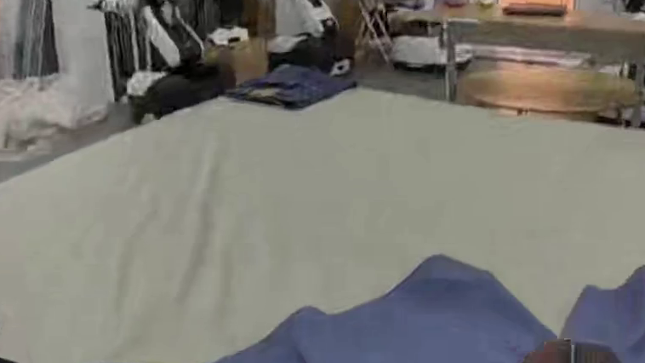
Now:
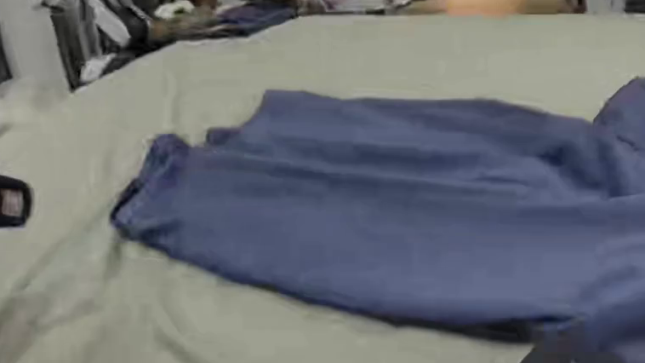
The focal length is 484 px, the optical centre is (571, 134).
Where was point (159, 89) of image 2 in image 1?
[187, 178]
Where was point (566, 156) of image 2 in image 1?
out of view
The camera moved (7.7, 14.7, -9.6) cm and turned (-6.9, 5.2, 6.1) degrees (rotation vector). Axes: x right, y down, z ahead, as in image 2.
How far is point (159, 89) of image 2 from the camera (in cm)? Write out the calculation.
Match in image 1: (187, 178)
Lens distortion: too large to triangulate
Depth by eye ~ 66.4 cm
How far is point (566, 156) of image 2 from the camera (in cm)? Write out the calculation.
Match in image 1: out of view, so can't triangulate
Depth by eye ~ 45.3 cm
